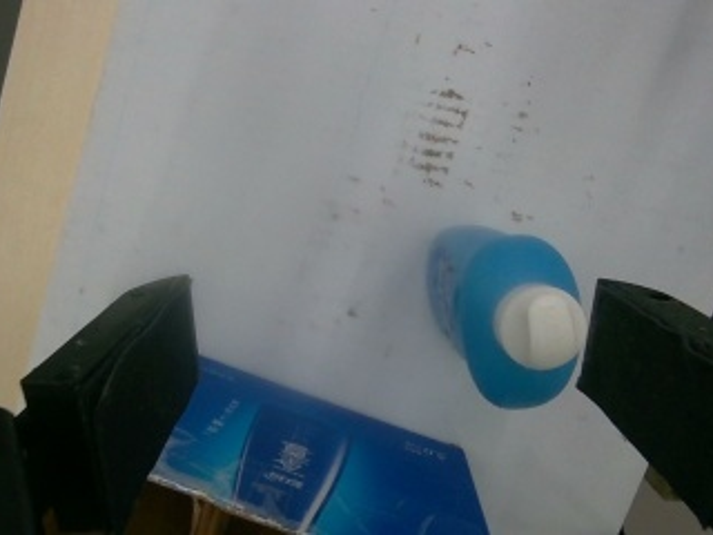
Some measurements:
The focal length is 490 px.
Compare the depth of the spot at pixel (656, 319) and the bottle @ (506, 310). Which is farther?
As for the spot at pixel (656, 319) and the bottle @ (506, 310), the farther away is the bottle @ (506, 310).
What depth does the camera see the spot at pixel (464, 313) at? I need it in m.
Seen from the camera, the spot at pixel (464, 313) lies at a depth of 0.222 meters.
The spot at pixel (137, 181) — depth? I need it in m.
The picture puts the spot at pixel (137, 181) at a depth of 0.378 meters.
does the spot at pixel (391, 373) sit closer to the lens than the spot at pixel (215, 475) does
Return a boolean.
False
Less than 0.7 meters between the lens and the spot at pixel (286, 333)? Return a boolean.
True
